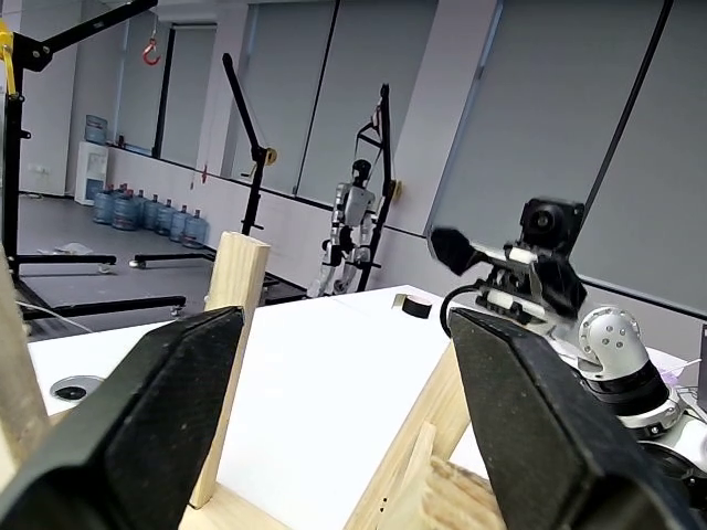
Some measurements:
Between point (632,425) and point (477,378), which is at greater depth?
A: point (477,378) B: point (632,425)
B

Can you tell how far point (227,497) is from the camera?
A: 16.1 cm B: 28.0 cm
B

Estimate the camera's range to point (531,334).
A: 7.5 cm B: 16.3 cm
A

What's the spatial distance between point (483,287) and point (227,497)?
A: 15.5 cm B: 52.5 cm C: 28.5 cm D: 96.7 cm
C

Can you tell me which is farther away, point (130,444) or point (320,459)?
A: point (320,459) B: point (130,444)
A

